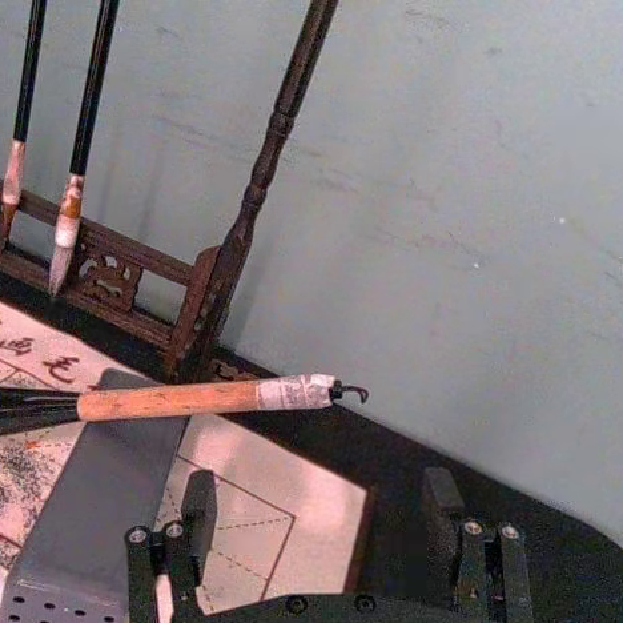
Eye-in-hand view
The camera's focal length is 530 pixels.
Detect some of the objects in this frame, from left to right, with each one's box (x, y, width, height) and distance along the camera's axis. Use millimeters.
- wooden handle calligraphy brush: [0, 0, 47, 240], 311 mm
- wooden handle calligraphy brush: [49, 0, 71, 297], 307 mm

